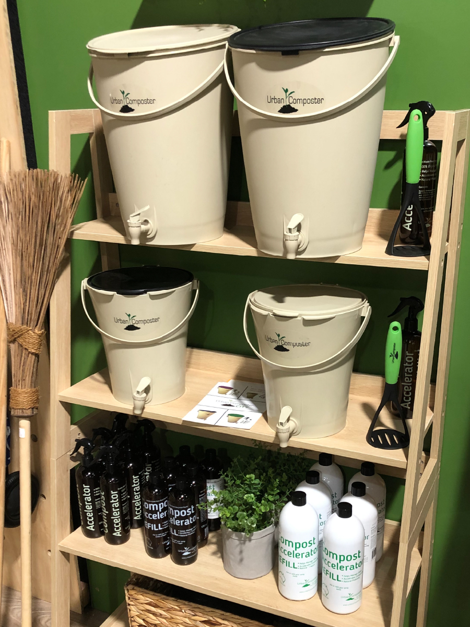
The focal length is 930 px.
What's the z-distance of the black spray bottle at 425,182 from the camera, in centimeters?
The black spray bottle at 425,182 sits about 175.3 cm away.

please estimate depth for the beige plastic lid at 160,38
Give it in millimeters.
Approximately 1799 mm.

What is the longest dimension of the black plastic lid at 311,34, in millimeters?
I'd guess 287 mm.

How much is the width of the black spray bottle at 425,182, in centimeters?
Approximately 6.6 cm.

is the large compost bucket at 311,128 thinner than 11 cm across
No

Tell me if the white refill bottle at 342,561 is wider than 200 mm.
No

